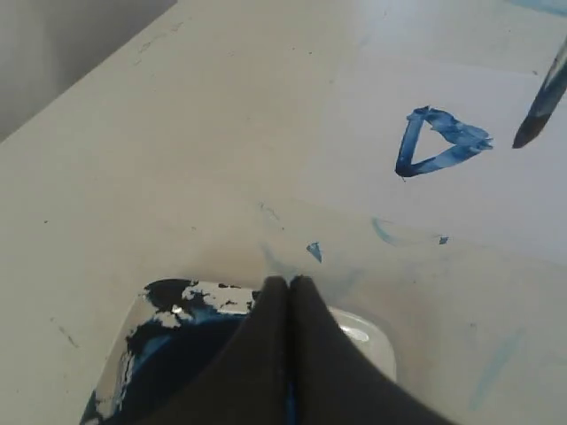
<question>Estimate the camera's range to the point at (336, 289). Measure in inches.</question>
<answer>about 15.8 in</answer>
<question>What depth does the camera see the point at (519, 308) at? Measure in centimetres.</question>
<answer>about 36.9 cm</answer>
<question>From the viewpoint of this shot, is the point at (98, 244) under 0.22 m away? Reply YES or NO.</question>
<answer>NO</answer>
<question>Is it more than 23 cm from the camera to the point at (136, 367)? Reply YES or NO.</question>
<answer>YES</answer>
